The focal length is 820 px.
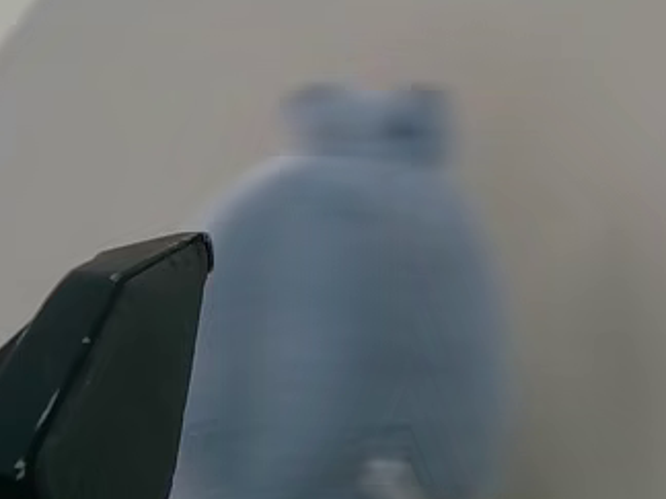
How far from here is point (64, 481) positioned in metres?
0.067

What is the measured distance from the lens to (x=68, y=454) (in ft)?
0.221

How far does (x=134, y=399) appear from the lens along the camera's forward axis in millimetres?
80

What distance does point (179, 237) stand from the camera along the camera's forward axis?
0.102 meters

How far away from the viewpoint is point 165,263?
0.091m

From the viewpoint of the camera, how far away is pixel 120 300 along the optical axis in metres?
0.078

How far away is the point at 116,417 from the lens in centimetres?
7.6

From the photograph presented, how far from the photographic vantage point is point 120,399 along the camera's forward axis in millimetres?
77
